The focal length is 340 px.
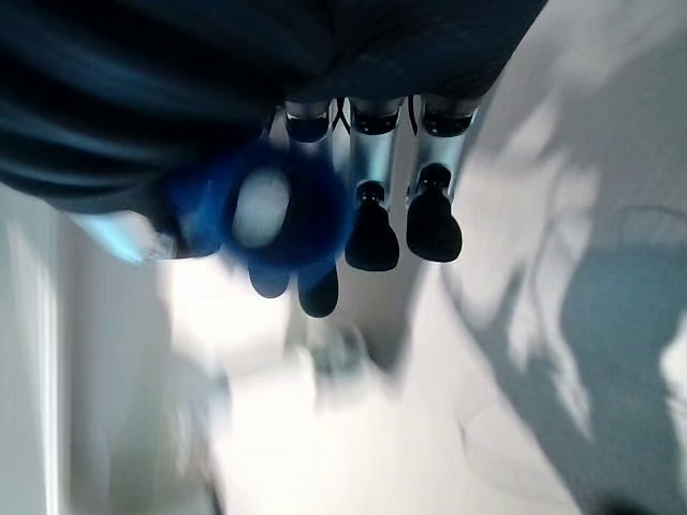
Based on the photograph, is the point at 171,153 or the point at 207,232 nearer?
the point at 171,153

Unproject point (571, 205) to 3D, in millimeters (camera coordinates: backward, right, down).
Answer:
(-424, 304, -85)

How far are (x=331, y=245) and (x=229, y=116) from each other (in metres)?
0.036

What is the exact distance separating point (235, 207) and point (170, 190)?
15 mm

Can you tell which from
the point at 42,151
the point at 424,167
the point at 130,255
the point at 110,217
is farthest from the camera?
the point at 424,167

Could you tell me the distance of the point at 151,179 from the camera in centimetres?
6.2

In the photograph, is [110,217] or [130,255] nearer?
[110,217]

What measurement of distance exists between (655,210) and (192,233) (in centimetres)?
49.9

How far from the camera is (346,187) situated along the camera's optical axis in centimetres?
8.4

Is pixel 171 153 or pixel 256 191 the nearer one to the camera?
pixel 171 153

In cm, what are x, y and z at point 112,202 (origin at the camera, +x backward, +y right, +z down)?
(-6.6, -4.1, -1.4)

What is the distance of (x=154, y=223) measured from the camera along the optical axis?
3.21 inches

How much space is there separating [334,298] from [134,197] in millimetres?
75

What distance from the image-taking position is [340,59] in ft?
0.202

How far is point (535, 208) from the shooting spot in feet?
1.462

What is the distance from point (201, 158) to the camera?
66mm

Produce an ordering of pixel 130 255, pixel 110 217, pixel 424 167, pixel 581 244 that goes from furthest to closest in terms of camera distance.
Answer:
pixel 581 244 → pixel 424 167 → pixel 130 255 → pixel 110 217

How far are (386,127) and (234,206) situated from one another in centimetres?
7.0

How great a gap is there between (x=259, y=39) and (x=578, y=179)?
0.497m

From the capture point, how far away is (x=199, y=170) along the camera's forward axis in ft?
0.238

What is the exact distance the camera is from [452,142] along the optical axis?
0.121m

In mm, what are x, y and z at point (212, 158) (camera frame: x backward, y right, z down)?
(-70, -24, -24)

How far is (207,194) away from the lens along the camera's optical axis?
0.080 metres
